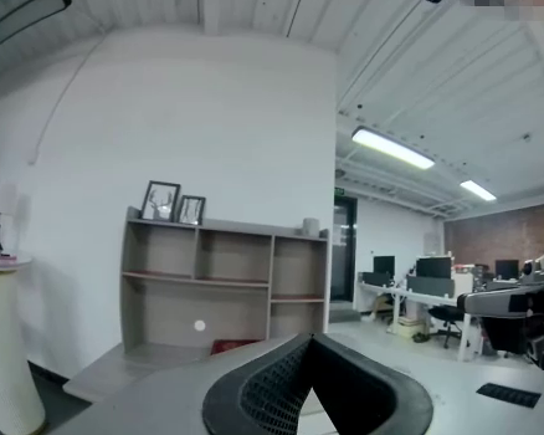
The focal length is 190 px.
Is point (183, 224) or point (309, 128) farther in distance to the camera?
point (309, 128)

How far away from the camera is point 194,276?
711 millimetres

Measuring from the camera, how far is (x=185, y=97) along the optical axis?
1005 millimetres

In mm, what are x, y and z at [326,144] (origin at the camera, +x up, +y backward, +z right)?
(446, -1081, 313)

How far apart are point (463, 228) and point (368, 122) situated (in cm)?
396.6

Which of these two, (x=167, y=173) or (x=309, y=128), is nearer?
(x=167, y=173)

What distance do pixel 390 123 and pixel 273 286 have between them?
236.8 centimetres

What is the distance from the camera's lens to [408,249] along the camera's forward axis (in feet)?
12.082

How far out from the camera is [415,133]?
6.506ft

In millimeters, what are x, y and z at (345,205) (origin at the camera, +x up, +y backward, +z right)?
(271, -3700, 1517)

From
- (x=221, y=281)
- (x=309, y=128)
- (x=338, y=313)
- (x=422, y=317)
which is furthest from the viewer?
(x=338, y=313)

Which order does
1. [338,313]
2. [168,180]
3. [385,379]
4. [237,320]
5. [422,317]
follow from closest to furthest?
[385,379]
[237,320]
[168,180]
[422,317]
[338,313]

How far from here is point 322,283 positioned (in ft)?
2.643

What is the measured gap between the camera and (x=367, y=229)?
363.1 cm

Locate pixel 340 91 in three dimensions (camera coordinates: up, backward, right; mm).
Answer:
(1357, -1739, 669)

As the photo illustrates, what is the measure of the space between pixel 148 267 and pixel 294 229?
0.726 meters

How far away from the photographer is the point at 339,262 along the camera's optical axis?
3458 mm

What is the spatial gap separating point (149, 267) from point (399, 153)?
8.070 ft

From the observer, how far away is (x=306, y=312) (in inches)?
33.78

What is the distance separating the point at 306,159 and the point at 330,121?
365mm

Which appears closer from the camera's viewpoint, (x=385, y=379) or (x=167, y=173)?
(x=385, y=379)

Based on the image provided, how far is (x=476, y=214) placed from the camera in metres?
2.934

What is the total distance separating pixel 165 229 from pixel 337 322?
3.411 meters
